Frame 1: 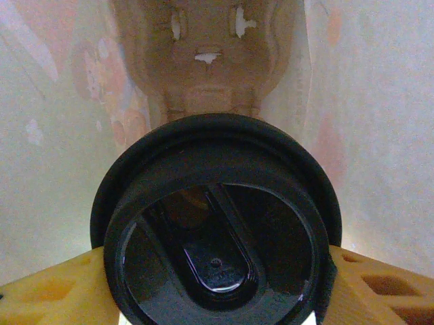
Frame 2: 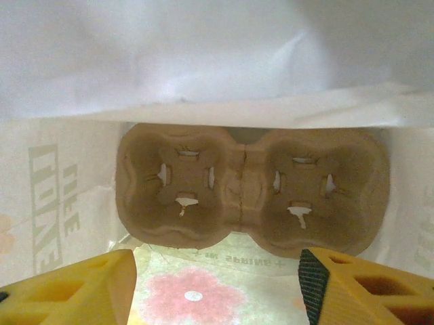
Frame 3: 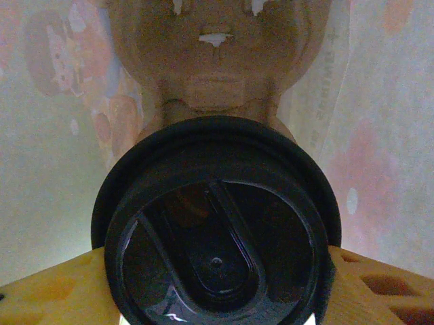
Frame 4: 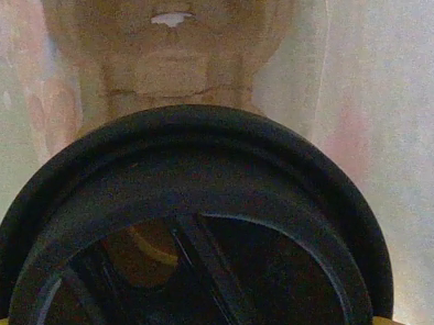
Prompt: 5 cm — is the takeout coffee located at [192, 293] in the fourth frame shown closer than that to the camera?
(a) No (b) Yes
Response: a

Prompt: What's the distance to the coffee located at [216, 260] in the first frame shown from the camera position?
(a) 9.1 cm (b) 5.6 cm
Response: a

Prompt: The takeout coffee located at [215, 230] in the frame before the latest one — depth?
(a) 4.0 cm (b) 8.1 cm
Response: b

